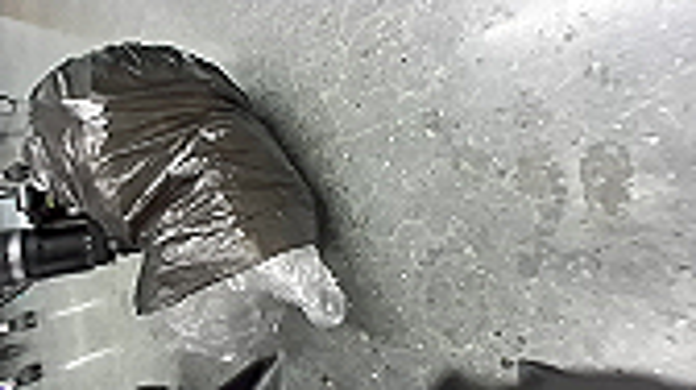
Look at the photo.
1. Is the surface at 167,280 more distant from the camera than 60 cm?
no
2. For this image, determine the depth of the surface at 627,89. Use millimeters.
232 mm
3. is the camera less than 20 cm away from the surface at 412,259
no
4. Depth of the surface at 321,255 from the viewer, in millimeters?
404 mm
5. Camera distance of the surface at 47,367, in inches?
47.1 in
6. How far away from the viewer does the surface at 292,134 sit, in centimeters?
42.8 cm
